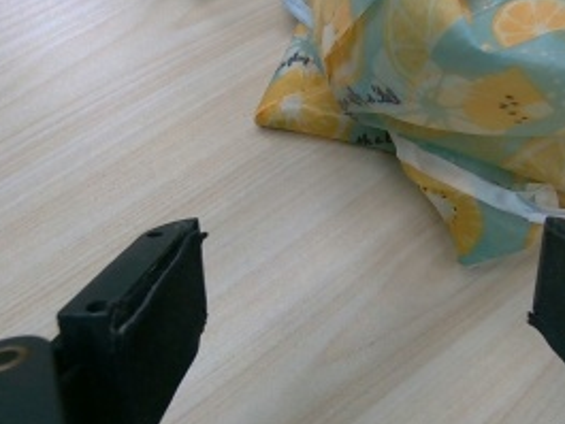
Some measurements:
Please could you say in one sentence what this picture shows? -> The picture shows a robot gripper's black fingers above a light wood-grain surface, near a crumpled, fruit-patterned bag-like item.
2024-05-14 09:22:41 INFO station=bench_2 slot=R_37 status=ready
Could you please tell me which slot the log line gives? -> The slot is R_37.
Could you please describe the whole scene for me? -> A soft, crumpled item with a citrus fruit pattern in yellow, orange and teal lies on a pale wood-grain surface. Two black gripper fingers reach in from the lower left and the right edge of the photo.
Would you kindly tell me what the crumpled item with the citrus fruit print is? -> It looks like a soft bag or pouch, though its exact kind isn't clear.
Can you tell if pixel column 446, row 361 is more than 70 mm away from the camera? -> yes
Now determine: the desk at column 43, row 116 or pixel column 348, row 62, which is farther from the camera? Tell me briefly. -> The desk at column 43, row 116 is farther.
